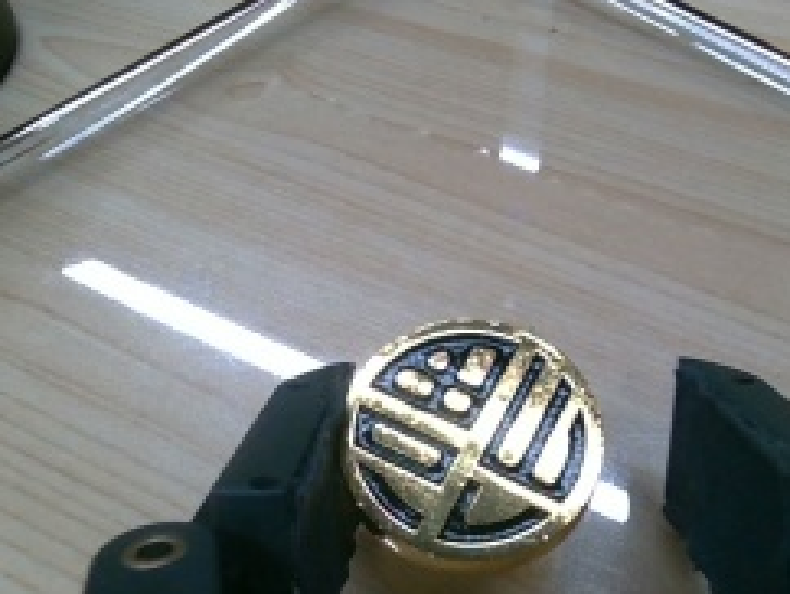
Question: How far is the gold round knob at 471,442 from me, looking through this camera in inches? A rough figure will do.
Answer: The depth of the gold round knob at 471,442 is 4 in.

